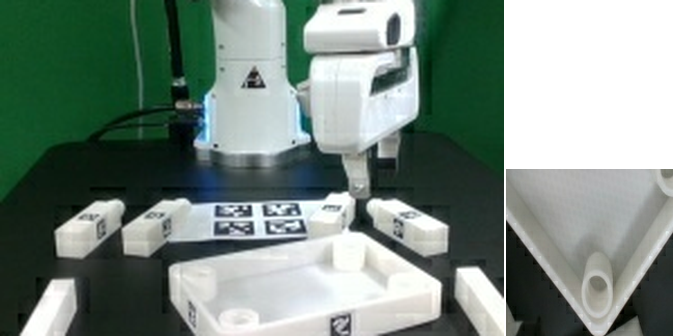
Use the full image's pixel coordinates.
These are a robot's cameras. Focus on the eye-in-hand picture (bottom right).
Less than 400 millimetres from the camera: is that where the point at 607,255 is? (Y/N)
Y.

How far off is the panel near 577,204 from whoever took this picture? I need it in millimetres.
About 182 millimetres.

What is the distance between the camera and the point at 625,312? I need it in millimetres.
About 207 millimetres.

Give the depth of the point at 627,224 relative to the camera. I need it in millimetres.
About 180 millimetres.

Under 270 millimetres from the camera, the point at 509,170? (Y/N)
Y.

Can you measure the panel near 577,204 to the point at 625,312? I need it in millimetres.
About 98 millimetres.

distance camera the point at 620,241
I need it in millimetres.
About 185 millimetres.

